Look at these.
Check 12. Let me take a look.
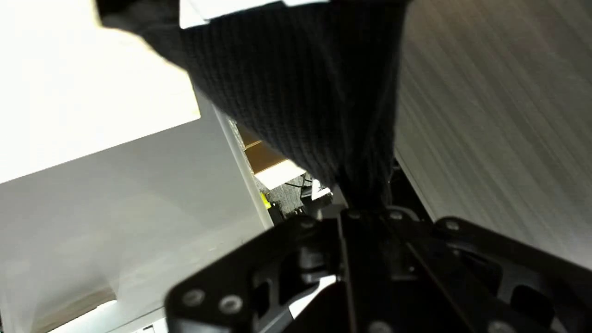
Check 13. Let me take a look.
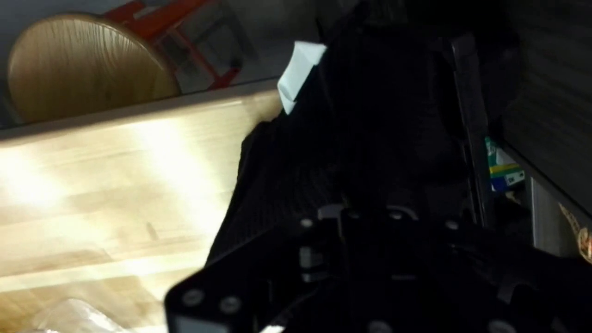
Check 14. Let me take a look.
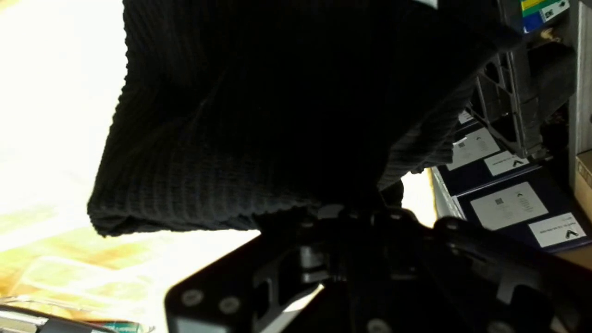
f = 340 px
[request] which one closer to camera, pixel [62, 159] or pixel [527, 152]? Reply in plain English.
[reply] Pixel [62, 159], I think.
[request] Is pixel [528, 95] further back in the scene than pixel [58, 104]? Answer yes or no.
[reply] yes
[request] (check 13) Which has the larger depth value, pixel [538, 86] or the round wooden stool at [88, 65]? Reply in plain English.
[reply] The round wooden stool at [88, 65], it's more distant.
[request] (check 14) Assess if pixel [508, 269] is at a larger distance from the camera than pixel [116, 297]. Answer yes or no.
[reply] no
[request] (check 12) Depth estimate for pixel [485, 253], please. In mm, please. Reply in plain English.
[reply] I'd say 107 millimeters.
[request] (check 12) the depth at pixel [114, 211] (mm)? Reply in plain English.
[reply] It's 1491 millimeters away.
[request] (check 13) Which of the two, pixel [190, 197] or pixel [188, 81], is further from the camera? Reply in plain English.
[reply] Pixel [188, 81], by depth.
